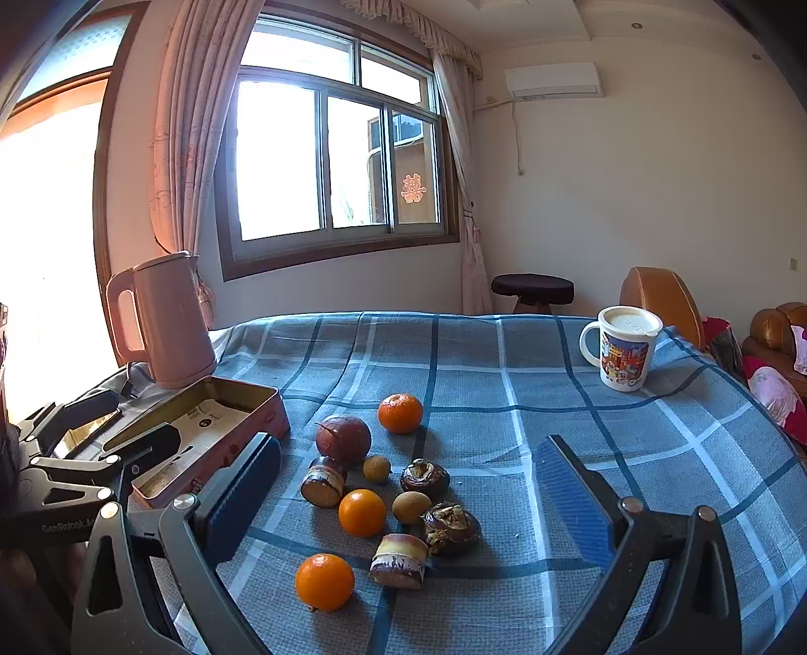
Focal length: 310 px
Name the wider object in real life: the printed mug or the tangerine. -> the printed mug
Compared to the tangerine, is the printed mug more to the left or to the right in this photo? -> right
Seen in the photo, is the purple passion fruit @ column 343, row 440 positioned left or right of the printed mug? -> left
